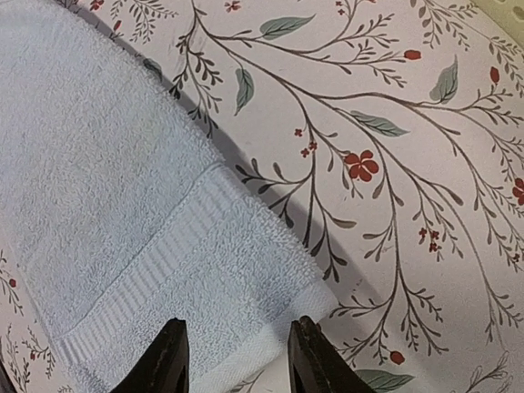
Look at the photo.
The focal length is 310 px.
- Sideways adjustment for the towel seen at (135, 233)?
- left by 5.5cm
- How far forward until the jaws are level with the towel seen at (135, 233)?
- ~7.0cm
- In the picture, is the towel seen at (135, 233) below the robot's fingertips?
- no
